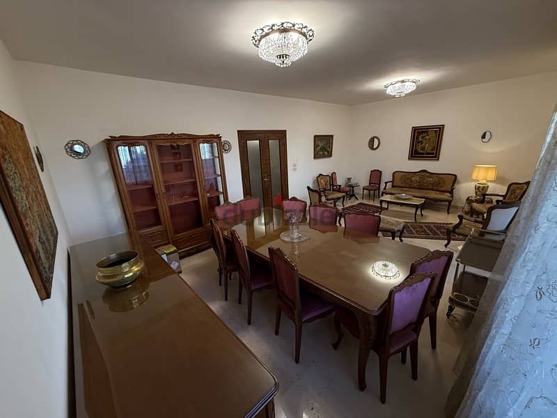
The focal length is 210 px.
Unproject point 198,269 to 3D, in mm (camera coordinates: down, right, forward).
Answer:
(882, -1164, 3102)

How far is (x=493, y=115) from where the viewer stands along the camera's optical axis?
4.48 m

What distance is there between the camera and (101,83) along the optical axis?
8.96ft

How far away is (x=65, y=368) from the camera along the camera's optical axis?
36.9 inches

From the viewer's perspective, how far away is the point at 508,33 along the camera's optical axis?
2.21 meters

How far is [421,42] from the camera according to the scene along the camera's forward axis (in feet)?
7.70

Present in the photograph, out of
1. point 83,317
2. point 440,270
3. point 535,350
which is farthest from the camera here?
point 440,270

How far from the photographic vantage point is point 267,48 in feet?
6.42

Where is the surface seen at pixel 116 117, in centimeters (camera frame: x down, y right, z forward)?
(-123, -218, 288)

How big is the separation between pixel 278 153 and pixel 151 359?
15.3 ft

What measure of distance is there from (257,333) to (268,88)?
3954 millimetres

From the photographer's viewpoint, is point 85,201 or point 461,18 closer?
point 461,18

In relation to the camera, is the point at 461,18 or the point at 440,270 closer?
the point at 440,270

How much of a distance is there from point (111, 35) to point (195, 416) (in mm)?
2780

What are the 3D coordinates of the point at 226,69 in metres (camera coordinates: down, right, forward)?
(-1.87, -0.69, 2.87)

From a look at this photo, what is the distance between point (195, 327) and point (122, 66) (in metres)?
3.10

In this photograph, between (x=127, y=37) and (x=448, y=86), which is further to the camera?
(x=448, y=86)

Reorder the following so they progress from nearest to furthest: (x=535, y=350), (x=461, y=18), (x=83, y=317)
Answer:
(x=535, y=350) < (x=83, y=317) < (x=461, y=18)

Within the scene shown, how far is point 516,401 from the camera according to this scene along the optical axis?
0.80 m

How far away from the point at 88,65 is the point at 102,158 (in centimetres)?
106

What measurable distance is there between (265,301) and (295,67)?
3030 mm

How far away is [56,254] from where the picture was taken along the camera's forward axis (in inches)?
52.9

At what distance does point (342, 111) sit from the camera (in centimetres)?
640
